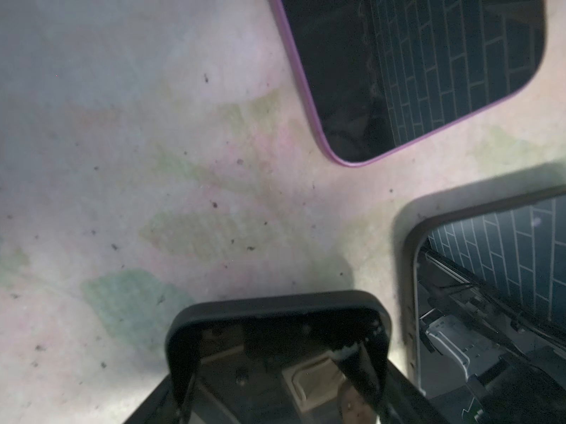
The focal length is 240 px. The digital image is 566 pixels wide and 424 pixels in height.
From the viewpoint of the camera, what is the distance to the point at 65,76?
72 mm

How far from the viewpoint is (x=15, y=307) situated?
0.083 metres

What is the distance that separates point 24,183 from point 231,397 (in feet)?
0.306

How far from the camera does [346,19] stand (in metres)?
0.068

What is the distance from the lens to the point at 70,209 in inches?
3.10

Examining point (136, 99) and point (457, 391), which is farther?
point (457, 391)

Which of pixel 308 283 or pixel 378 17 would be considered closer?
pixel 378 17

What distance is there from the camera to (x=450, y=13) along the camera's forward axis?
0.233ft

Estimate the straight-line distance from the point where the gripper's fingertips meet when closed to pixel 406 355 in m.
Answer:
0.056

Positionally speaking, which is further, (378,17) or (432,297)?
(432,297)

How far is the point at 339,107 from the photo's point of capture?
0.072m

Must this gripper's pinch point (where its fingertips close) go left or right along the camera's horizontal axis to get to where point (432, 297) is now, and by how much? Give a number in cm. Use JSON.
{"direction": "right", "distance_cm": 5.9}

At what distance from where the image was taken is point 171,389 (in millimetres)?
65

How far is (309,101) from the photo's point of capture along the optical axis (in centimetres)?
7.3

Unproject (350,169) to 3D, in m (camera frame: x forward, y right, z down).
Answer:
(0.083, 0.023, -0.013)

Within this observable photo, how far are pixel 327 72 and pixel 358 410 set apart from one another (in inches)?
3.61

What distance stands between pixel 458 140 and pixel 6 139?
144 millimetres

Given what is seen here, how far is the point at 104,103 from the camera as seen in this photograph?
2.92 inches

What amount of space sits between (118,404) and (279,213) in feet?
0.330

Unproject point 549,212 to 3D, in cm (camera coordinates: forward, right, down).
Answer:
(8.8, 9.8, 0.0)

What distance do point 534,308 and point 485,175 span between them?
0.058m

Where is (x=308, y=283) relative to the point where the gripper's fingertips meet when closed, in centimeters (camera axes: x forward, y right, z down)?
(0.0, 1.1, -3.2)

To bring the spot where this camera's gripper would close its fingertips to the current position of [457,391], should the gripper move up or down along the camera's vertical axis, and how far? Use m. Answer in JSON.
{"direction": "down", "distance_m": 0.018}

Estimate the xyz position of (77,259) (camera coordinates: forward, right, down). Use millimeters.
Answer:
(82, -72, 16)

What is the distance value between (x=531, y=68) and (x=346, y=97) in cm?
5.7
